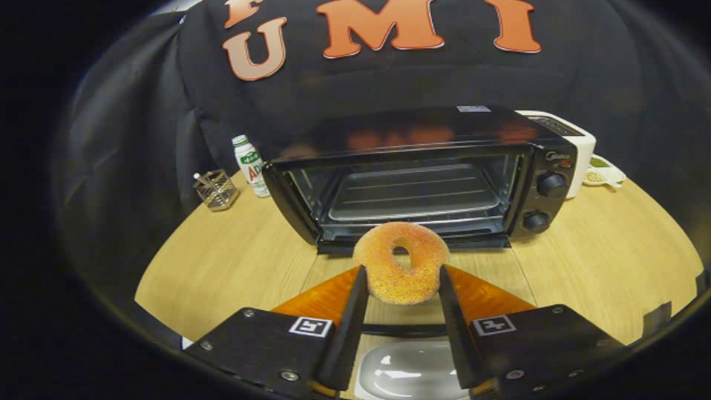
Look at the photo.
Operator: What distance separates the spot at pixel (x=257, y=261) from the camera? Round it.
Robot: roughly 40 centimetres
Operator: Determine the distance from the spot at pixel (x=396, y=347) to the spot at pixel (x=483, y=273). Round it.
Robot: roughly 16 centimetres
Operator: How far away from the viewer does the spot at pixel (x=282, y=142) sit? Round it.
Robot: roughly 90 centimetres
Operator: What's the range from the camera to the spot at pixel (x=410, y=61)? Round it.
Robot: roughly 59 centimetres
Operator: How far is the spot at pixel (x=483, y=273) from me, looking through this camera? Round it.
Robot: roughly 28 centimetres
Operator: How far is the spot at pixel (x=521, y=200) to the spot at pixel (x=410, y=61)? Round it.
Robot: roughly 59 centimetres
